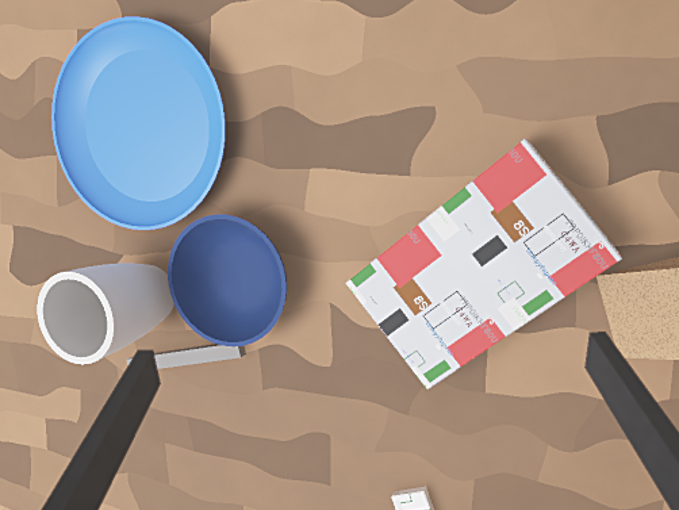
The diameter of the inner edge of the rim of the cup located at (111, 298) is 51 millimetres.
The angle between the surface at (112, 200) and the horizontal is 28°.
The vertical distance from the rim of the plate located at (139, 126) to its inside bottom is 12 millimetres.
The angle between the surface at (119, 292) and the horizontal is 89°.
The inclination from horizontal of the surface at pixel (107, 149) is 0°.
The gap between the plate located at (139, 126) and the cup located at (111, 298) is 24 millimetres.
